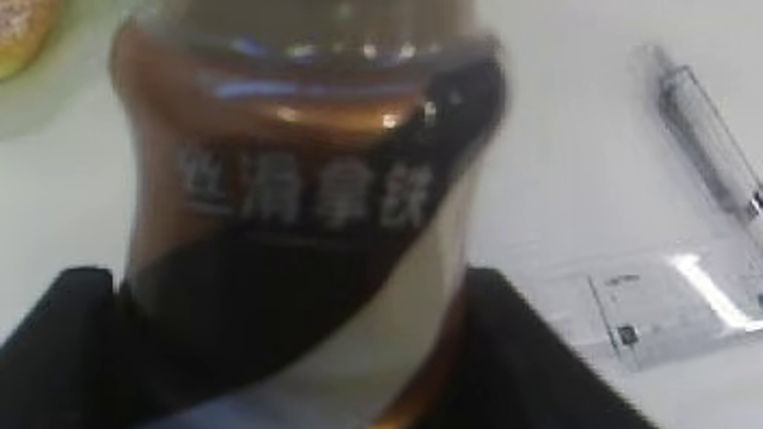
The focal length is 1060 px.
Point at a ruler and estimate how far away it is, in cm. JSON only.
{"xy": [686, 302], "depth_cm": 33.7}
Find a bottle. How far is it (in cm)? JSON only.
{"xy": [311, 81], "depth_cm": 8.1}
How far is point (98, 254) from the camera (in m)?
0.327
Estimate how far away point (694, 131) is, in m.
0.354
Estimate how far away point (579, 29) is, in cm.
37.5
